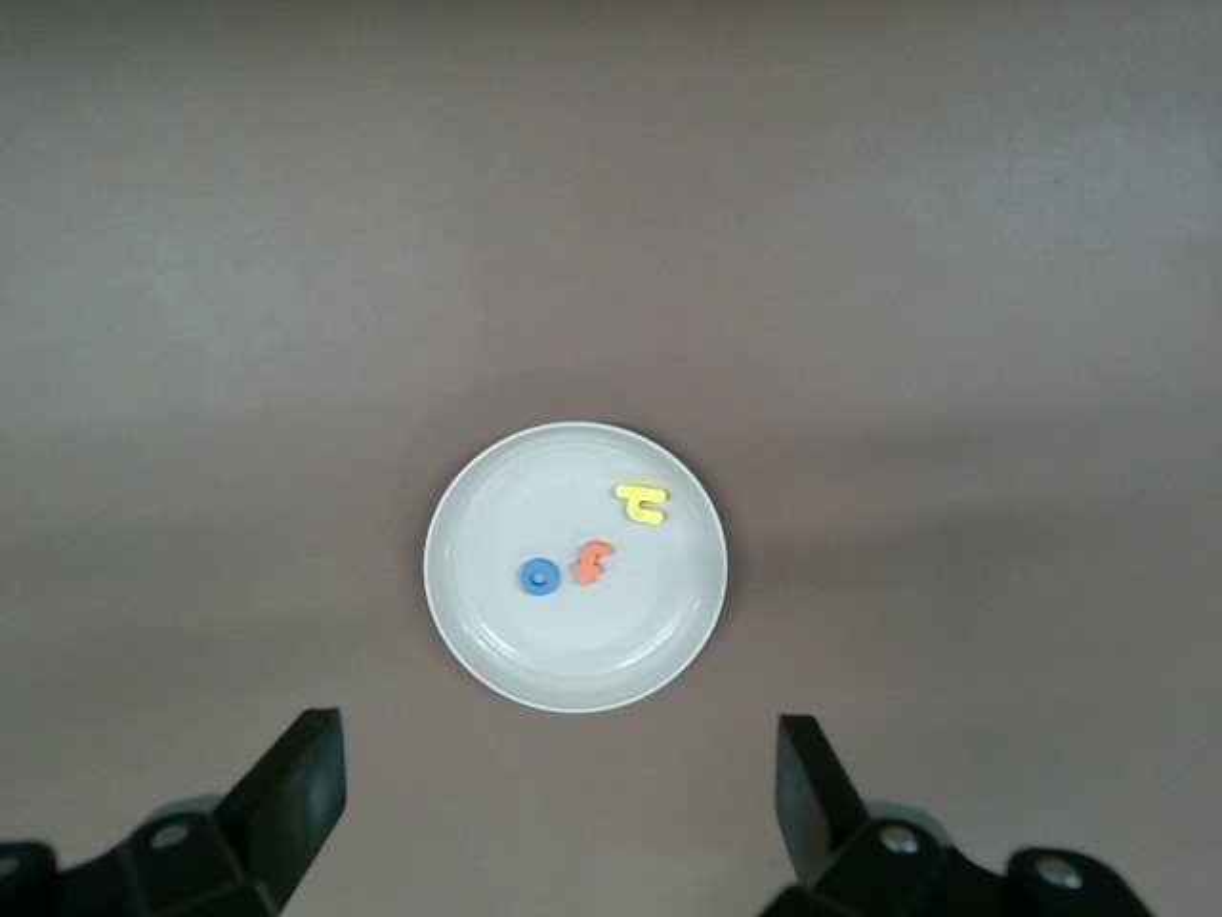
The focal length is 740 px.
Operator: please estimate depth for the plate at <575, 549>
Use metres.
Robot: approximately 0.500 metres
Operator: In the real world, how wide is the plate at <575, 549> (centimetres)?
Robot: approximately 19.8 centimetres
